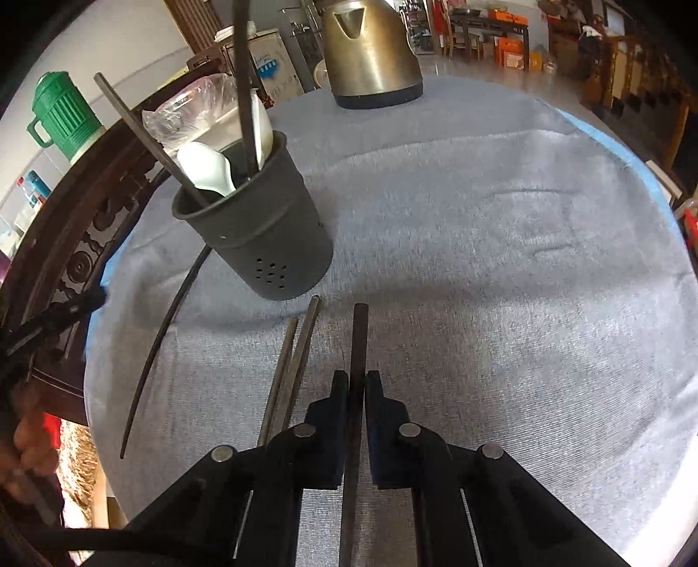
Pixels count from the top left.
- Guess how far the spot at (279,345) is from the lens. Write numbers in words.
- seven inches
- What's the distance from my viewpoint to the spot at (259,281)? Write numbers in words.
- seven inches
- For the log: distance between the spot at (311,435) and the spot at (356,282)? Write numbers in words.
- five inches
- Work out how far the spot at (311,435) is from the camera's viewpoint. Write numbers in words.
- three inches
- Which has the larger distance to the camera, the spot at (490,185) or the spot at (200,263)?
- the spot at (200,263)
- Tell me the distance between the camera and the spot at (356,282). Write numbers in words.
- eight inches
